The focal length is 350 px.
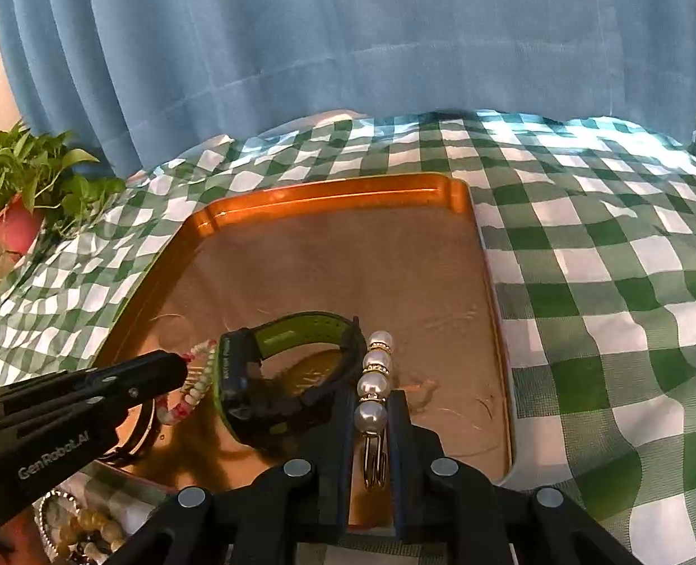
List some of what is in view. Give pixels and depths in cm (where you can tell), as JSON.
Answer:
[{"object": "pearl hair clip", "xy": [375, 374], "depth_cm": 11.5}, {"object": "bracelet", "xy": [193, 386]}, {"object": "orange tray", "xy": [328, 195], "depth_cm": 29.0}, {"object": "potted plant", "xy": [19, 195]}]

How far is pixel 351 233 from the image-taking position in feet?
0.837

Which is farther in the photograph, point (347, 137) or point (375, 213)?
point (347, 137)

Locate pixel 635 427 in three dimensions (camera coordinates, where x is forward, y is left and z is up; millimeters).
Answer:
(97, -120, -58)

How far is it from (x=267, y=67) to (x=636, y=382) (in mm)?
523

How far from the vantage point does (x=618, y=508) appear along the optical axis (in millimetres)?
74

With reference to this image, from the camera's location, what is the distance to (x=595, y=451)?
98 millimetres

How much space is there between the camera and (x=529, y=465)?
0.105m

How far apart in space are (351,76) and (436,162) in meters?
0.197

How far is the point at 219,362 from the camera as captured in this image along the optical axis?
13.4 centimetres

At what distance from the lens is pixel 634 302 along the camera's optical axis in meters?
0.144

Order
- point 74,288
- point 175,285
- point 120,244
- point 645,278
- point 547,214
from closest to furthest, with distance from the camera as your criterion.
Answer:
point 645,278
point 547,214
point 175,285
point 74,288
point 120,244

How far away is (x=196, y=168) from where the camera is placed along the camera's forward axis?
0.451 meters

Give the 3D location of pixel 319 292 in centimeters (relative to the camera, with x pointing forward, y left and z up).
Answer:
(21.3, 1.8, -0.6)

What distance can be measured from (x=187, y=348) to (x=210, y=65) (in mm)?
438

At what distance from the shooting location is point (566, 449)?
0.105m

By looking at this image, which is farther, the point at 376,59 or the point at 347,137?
the point at 347,137

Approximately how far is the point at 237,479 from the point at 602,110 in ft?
1.595
